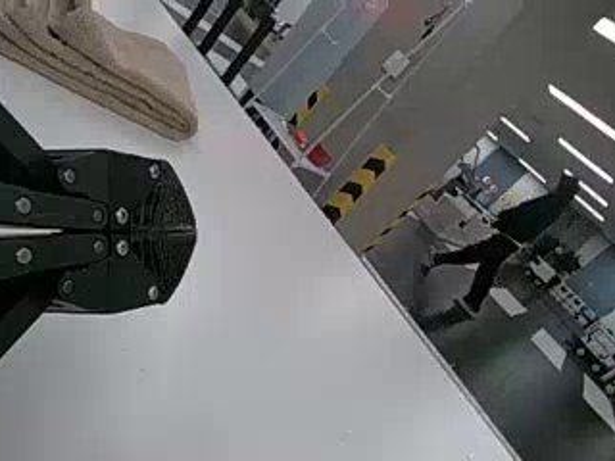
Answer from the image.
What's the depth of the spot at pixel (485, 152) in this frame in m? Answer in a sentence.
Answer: The z-distance from the camera to the spot at pixel (485, 152) is 6.58 m.
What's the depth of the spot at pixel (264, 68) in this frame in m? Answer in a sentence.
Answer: The z-distance from the camera to the spot at pixel (264, 68) is 2.86 m.
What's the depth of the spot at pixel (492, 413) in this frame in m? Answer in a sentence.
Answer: The z-distance from the camera to the spot at pixel (492, 413) is 2.85 m.
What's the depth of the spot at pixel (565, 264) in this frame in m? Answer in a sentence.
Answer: The z-distance from the camera to the spot at pixel (565, 264) is 7.40 m.
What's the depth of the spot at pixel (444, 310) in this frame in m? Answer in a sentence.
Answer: The z-distance from the camera to the spot at pixel (444, 310) is 3.90 m.
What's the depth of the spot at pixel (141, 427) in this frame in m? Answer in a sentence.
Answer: The z-distance from the camera to the spot at pixel (141, 427) is 0.22 m.
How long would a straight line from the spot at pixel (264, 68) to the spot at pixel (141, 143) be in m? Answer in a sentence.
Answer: The spot at pixel (264, 68) and the spot at pixel (141, 143) are 2.63 m apart.
